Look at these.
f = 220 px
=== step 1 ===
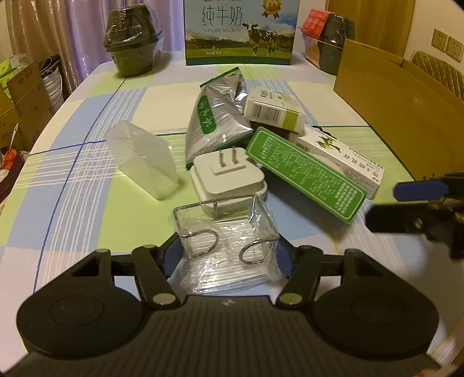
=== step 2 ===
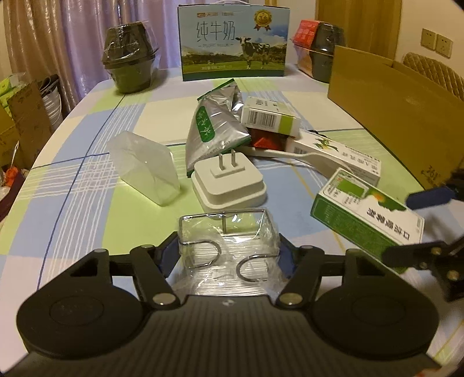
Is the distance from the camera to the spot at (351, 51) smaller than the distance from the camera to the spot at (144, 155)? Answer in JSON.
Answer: {"estimate": false}
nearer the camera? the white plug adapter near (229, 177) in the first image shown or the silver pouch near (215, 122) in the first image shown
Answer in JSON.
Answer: {"estimate": "white plug adapter"}
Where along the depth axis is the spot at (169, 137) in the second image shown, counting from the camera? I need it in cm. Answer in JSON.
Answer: {"estimate_cm": 31.2}
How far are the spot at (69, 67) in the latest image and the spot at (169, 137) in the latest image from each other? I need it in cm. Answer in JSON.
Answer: {"estimate_cm": 140.6}
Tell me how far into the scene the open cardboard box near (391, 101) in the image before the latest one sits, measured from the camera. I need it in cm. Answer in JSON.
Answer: {"estimate_cm": 25.8}
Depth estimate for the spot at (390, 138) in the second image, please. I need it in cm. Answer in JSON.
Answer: {"estimate_cm": 28.0}
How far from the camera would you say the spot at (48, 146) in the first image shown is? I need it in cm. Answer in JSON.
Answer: {"estimate_cm": 26.7}
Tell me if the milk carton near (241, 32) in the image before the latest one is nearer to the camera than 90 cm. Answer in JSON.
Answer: {"estimate": true}
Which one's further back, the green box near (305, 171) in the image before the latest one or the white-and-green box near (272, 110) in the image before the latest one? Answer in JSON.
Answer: {"estimate": "white-and-green box"}
